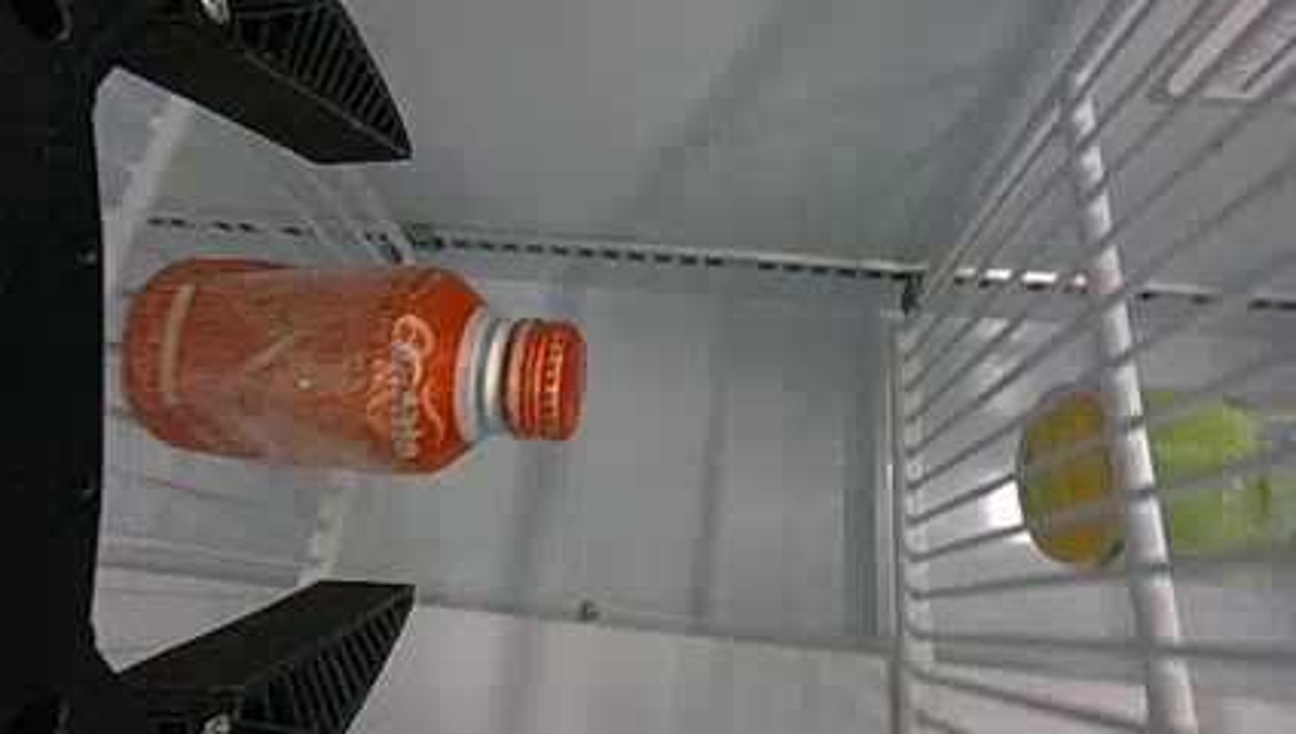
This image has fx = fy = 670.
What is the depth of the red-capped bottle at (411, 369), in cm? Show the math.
Physical span ≈ 13.0 cm
Endpoints: (122, 356), (580, 378)
Apparent span = √((580 - 122)² + (378 - 356)²) = 459 px
Depth = focal length × physical span / apparent span = 670 × 13.0 / 459 = 19.0 cm
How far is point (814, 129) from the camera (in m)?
0.26
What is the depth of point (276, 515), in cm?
33.8
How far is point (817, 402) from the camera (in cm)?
37.0
